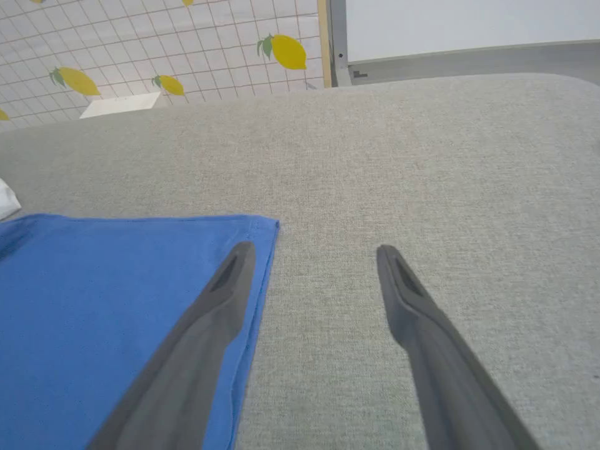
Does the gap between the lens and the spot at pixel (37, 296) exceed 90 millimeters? Yep.
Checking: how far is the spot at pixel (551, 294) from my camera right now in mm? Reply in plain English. Looking through the camera, the spot at pixel (551, 294) is about 173 millimeters away.
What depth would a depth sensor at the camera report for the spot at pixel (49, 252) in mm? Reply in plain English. The camera sees the spot at pixel (49, 252) at a depth of 221 millimeters.
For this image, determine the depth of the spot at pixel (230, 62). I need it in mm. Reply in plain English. From the lens, the spot at pixel (230, 62) is about 726 millimeters away.
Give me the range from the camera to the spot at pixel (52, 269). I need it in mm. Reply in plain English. The camera is separated from the spot at pixel (52, 269) by 214 millimeters.
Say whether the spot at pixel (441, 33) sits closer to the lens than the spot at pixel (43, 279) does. Nope.
